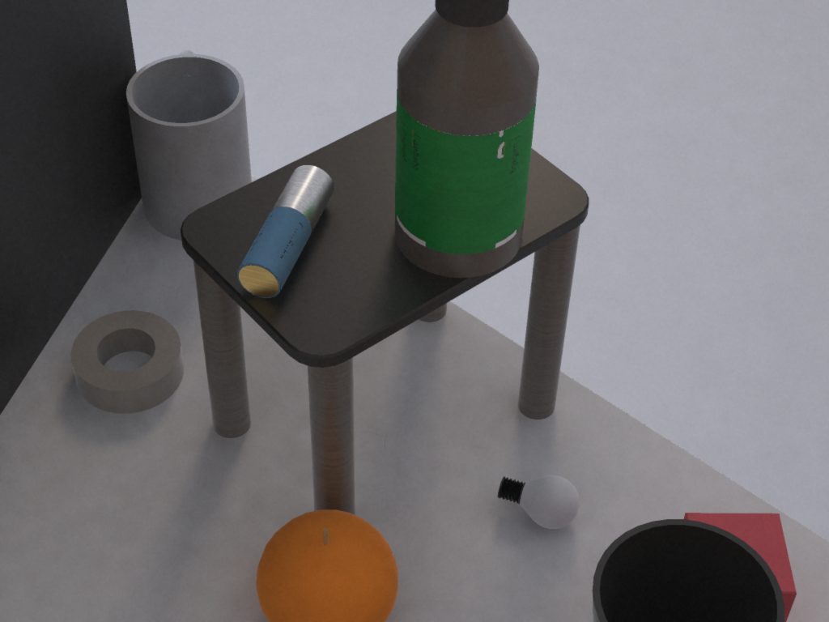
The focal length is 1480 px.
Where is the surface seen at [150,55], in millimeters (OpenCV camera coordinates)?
(-392, -379, 2200)

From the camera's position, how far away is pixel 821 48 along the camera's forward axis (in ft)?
7.370

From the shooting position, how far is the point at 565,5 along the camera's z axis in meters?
2.311

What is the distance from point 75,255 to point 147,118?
0.089 meters

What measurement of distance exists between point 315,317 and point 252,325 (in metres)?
0.206

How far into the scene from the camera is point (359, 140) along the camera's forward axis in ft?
2.427

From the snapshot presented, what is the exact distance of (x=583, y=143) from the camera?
6.824 feet

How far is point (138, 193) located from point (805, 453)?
1027 millimetres

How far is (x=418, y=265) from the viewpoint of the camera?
0.677 m

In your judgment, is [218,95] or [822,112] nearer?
[218,95]

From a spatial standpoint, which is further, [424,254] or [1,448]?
[1,448]

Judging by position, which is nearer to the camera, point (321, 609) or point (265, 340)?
point (321, 609)

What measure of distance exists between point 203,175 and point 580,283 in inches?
42.39

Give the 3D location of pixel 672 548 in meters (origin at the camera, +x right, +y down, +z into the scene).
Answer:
(0.113, 0.104, 0.651)

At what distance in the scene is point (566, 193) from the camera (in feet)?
2.347

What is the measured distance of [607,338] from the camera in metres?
1.824

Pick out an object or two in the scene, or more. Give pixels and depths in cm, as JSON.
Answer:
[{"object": "mug", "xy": [190, 150], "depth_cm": 85.1}, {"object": "bulb", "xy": [543, 499], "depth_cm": 74.4}]

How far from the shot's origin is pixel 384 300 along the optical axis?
663 millimetres
